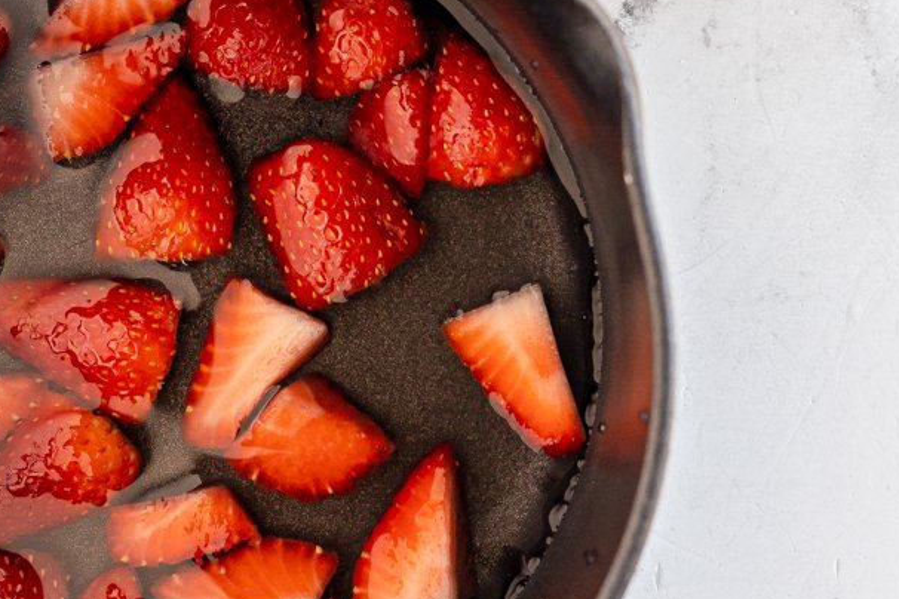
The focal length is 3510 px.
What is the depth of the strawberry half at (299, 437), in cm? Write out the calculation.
Edges: (343, 393), (261, 488)
Physical size: about 2.2 cm
Size in pixels = sqrt((343 - 261)^2 + (488 - 393)^2) = 125 px
Depth = focal length * physical size / size in pixels = 3510 * 2.2 / 125 = 61.8 cm
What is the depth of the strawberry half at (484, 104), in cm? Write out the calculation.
Edges: (458, 33), (458, 187)
Physical size: about 2.7 cm
Size in pixels = 187 - 33 = 154 px
Depth = focal length * physical size / size in pixels = 3510 * 2.7 / 154 = 61.5 cm
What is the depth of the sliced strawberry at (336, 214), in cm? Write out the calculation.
Edges: (296, 140), (370, 286)
Physical size: about 2.9 cm
Size in pixels = sqrt((370 - 296)^2 + (286 - 140)^2) = 164 px
Depth = focal length * physical size / size in pixels = 3510 * 2.9 / 164 = 62.1 cm
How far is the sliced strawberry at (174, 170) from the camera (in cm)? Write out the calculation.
Edges: (174, 79), (172, 263)
Physical size: about 3.3 cm
Size in pixels = sqrt((174 - 172)^2 + (263 - 79)^2) = 184 px
Depth = focal length * physical size / size in pixels = 3510 * 3.3 / 184 = 63.0 cm
